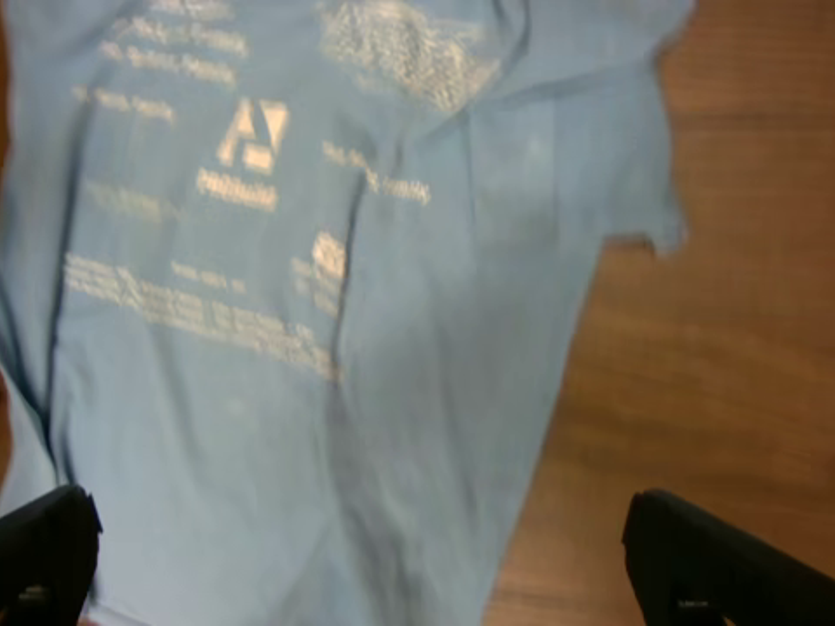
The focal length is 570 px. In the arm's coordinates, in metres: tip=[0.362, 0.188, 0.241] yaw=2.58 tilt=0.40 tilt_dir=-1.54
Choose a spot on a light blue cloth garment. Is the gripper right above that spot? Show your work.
Light blue cloth garment: at (324, 185)
Where the gripper would land: (458, 327)
Offset right in the image ≈ -0.084 m
Offset up in the image ≈ 0.087 m
Image right, in the arm's axes = (cos(yaw), sin(yaw)) = (cos(2.58), sin(2.58)) = (-0.846, 0.533)
Image up, in the arm's axes = (-sin(yaw), cos(yaw)) = (-0.533, -0.846)
Move = offset right * image right + offset up * image up = -0.084 * (-0.846, 0.533) + 0.087 * (-0.533, -0.846) = (0.025, -0.118) m
New position = tip + move = (0.362, 0.188) + (0.025, -0.118) = (0.387, 0.070) m
Length of the move = sqrt(0.025^2 + (-0.118)^2) = 0.121 m
Lined up (within 0.02 m)? 0.121 >= 0.02, so no
